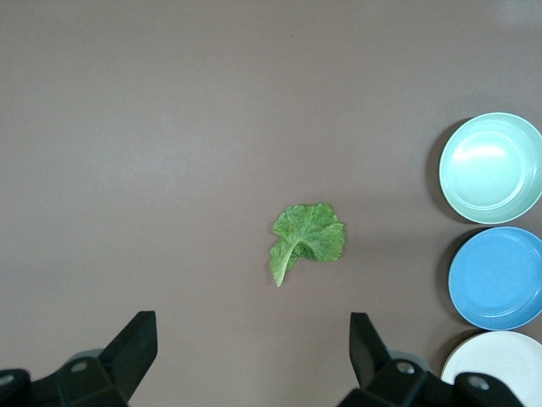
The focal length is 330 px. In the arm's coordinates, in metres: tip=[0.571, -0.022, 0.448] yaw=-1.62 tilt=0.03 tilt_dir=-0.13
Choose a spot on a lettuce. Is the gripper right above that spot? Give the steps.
Lettuce: pixel (309, 229)
Going straight down, the gripper lands at: (268, 226)
Error right in the picture ≈ 0.076 m
Error up in the picture ≈ -0.005 m
Picture right, in the arm's axes = (cos(yaw), sin(yaw)) = (cos(-1.62), sin(-1.62)) = (-0.049, -0.999)
Picture up, in the arm's axes = (-sin(yaw), cos(yaw)) = (0.999, -0.049)
Move = error right · picture right + error up · picture up = 0.076 · (-0.049, -0.999) + (-0.005) · (0.999, -0.049) = (-0.009, -0.076) m
Target = tip + move = (0.571, -0.022) + (-0.009, -0.076) = (0.562, -0.098) m
Length of the move = √((-0.009)² + (-0.076)²) = 0.077 m
Lined up (within 0.02 m)? 0.077 ≥ 0.02, so no
